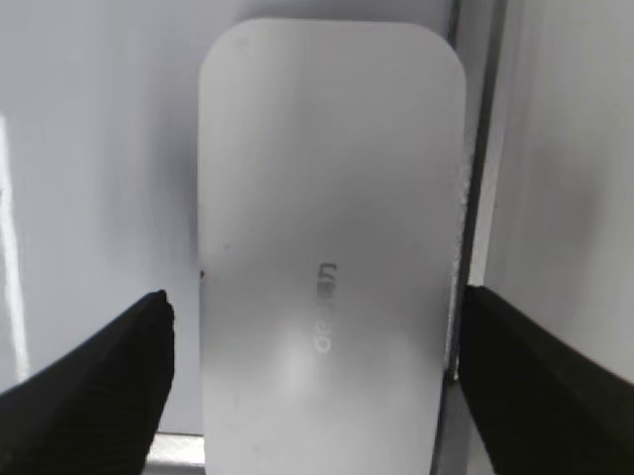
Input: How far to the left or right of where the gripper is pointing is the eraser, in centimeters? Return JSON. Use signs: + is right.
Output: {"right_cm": 0.4}
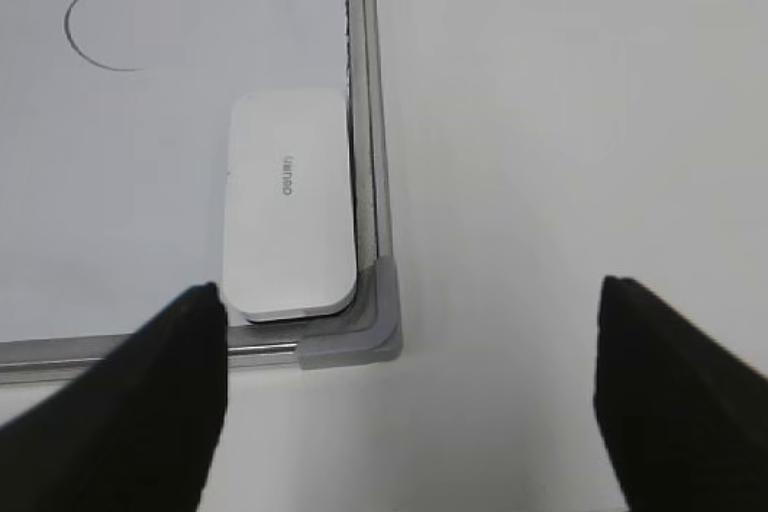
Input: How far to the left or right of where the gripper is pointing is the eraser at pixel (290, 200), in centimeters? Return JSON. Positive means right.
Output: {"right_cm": -5.3}
